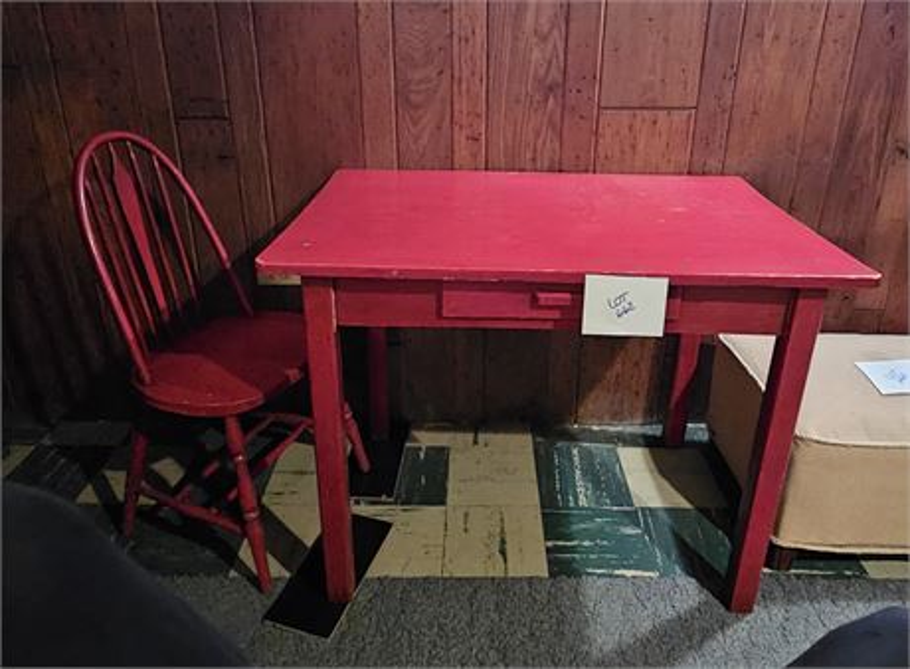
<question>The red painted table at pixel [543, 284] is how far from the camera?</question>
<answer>156.4 centimetres.</answer>
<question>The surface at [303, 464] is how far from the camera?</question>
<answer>227.7 centimetres.</answer>
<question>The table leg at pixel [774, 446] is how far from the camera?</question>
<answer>168.8 centimetres.</answer>
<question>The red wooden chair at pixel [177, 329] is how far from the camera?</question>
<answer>207.1 centimetres.</answer>
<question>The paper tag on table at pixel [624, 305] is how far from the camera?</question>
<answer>154.3 centimetres.</answer>
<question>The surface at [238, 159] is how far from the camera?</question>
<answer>215.6 centimetres.</answer>
